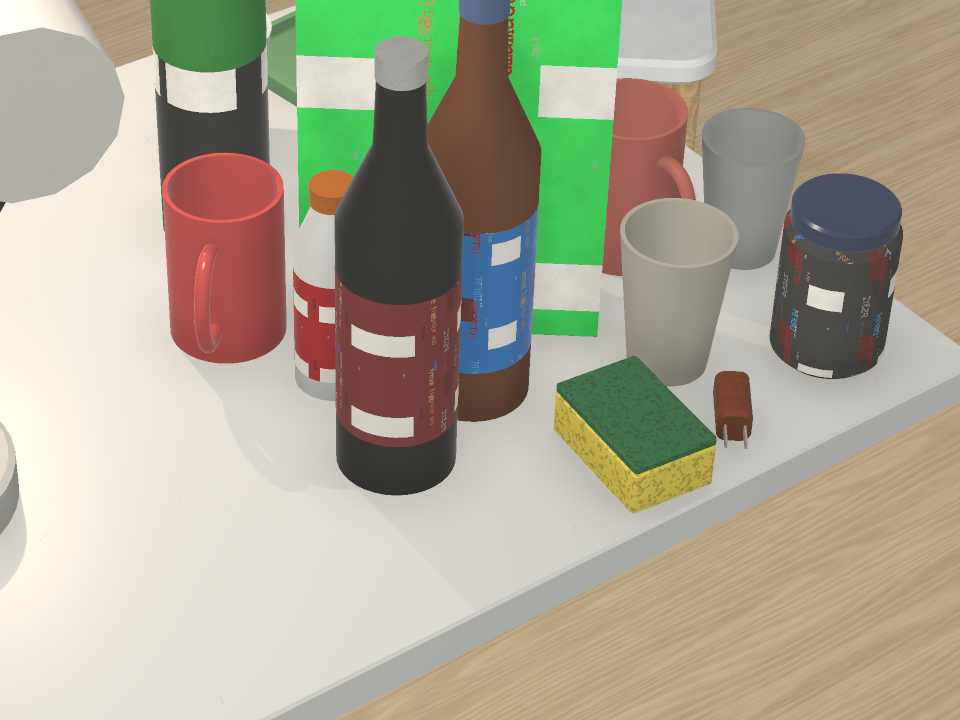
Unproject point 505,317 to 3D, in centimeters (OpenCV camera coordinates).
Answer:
(1.6, -2.7, 162.0)

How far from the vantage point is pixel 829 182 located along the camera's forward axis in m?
1.679

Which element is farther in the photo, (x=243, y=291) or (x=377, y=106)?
(x=243, y=291)

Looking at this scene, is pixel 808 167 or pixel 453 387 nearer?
pixel 453 387

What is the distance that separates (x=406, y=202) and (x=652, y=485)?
0.249 m

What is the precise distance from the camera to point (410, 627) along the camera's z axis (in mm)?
1521

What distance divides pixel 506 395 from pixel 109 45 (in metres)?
2.123

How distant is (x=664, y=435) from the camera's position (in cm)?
160.2

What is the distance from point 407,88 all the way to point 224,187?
291mm

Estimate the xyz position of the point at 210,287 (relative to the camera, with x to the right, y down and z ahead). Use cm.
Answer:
(-17.0, -4.6, 163.2)

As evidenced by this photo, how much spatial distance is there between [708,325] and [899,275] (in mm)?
1671

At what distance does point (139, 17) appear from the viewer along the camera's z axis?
12.211 feet

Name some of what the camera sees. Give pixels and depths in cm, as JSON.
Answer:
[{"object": "sponge", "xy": [634, 434], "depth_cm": 160.2}, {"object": "plug", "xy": [732, 406], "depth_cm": 164.7}]

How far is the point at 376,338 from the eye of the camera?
1.534m

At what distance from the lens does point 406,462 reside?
159.4cm

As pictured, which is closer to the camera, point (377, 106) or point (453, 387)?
point (377, 106)

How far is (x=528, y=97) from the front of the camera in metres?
1.619

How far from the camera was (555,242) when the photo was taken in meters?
1.690
